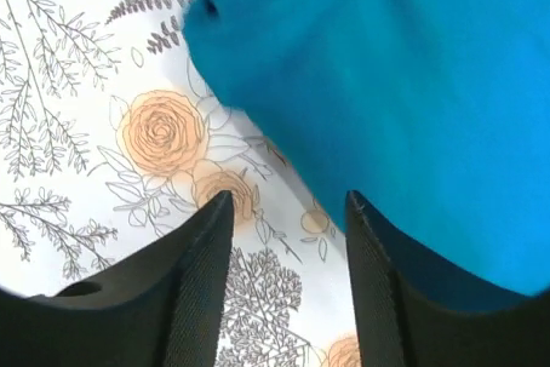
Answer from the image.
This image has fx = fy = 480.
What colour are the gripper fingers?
Black
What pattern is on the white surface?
Flowers and leafy sprigs
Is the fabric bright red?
No, it's teal blue
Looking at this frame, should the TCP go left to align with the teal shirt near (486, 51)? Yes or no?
no
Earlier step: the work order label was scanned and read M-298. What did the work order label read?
M-298
